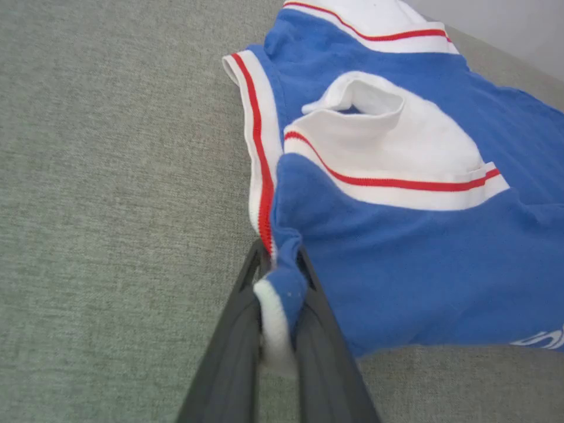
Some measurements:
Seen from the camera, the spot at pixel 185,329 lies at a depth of 0.127 meters.
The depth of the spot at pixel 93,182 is 0.134 meters.
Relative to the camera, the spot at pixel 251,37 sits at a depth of 0.197 meters.
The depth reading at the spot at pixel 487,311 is 0.158 meters.
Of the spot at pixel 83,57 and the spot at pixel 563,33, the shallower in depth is the spot at pixel 83,57.
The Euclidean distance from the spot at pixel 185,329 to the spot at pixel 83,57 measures 0.153 meters.
